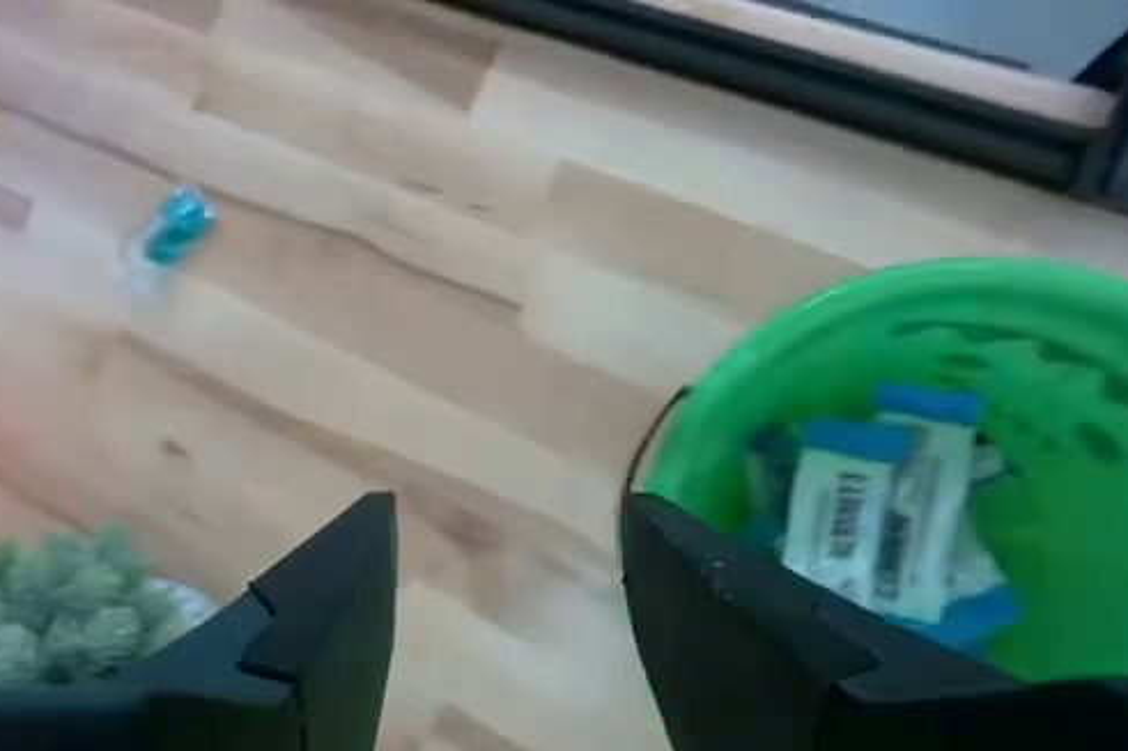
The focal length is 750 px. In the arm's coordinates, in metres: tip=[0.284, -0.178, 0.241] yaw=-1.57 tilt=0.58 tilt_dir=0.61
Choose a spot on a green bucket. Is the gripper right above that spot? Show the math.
Green bucket: pixel (1062, 341)
Where the gripper would land: (673, 504)
Error right in the picture: about 0.114 m
Error up in the picture: about 0.048 m
Picture right, in the arm's axes = (cos(yaw), sin(yaw)) = (cos(-1.57), sin(-1.57)) = (0.001, -1.000)
Picture up, in the arm's axes = (-sin(yaw), cos(yaw)) = (1.000, 0.001)
Move = error right * picture right + error up * picture up = 0.114 * (0.001, -1.000) + 0.048 * (1.000, 0.001) = (0.048, -0.114) m
New position = tip + move = (0.284, -0.178) + (0.048, -0.114) = (0.332, -0.292) m
Distance to move = sqrt(0.048^2 + (-0.114)^2) = 0.124 m
Lined up (within 0.02 m)? 0.124 >= 0.02, so no
